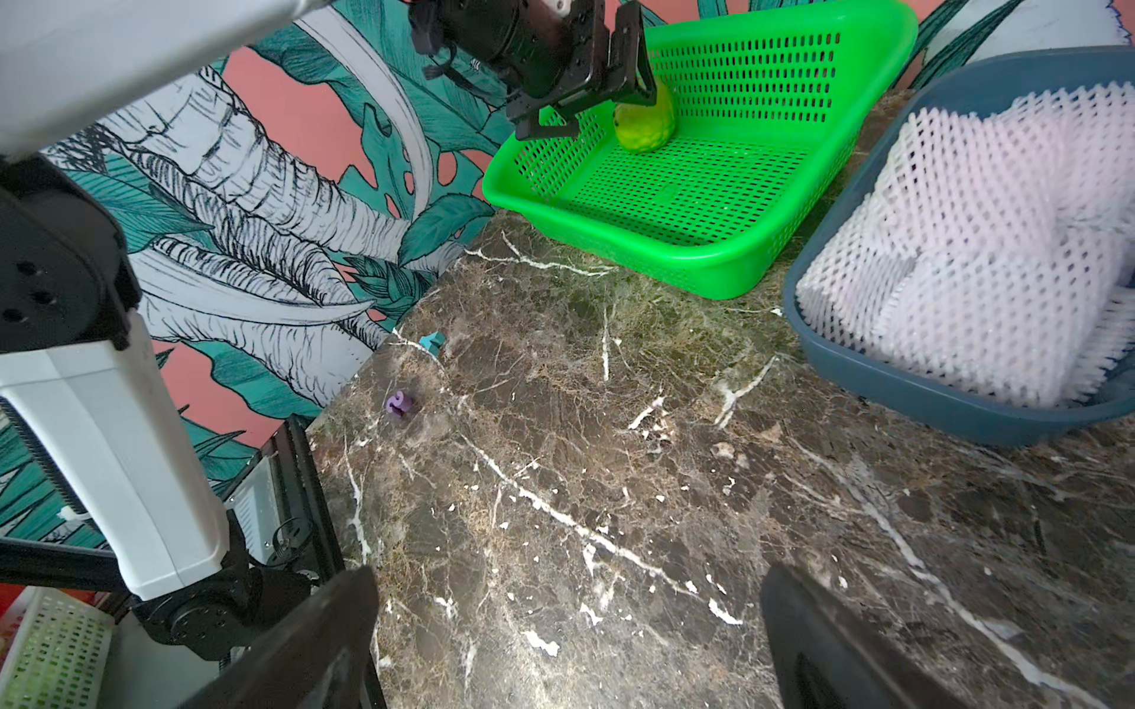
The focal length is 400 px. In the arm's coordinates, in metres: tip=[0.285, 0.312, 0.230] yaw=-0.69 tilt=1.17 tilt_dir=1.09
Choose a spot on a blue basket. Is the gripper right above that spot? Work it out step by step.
Blue basket: at (979, 90)
Going straight down, the gripper lands at: (713, 654)
Gap right in the picture ~ 0.260 m
Gap up in the picture ~ 0.302 m
Picture right, in the arm's axes = (cos(yaw), sin(yaw)) = (cos(-0.69), sin(-0.69)) = (0.771, -0.637)
Picture up, in the arm's axes = (-sin(yaw), cos(yaw)) = (0.637, 0.771)
Move = gap right * picture right + gap up * picture up = 0.260 * (0.771, -0.637) + 0.302 * (0.637, 0.771) = (0.393, 0.067) m
Target = tip + move = (0.285, 0.312) + (0.393, 0.067) = (0.678, 0.379) m
Length of the move = sqrt(0.393**2 + 0.067**2) = 0.399 m
Lined up (within 0.02 m)? 0.399 >= 0.02, so no
